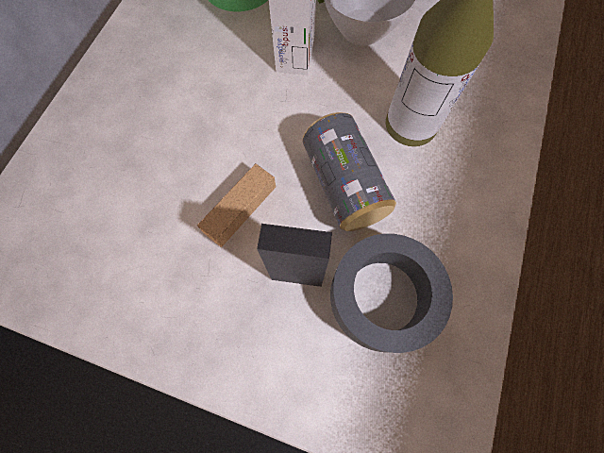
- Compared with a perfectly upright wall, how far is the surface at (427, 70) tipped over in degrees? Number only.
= 0
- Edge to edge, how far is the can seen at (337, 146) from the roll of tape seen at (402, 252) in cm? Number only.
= 2.1
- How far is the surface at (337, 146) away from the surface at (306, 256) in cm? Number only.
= 15.5
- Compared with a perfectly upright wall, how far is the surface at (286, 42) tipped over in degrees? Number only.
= 0
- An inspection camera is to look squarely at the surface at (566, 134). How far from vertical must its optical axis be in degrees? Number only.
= 90
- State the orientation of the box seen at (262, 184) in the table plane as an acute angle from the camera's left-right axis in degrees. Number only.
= 51
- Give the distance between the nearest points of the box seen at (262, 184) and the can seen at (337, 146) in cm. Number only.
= 4.6
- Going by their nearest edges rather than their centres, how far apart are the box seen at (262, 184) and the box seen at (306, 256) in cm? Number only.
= 5.9
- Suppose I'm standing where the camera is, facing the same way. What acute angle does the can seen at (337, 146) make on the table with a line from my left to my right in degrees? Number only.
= 69
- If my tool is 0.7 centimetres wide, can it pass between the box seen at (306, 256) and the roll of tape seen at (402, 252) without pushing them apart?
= Yep.
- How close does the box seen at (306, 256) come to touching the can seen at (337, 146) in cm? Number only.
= 4.3
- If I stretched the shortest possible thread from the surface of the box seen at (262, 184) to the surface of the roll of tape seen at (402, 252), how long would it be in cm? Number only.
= 11.9
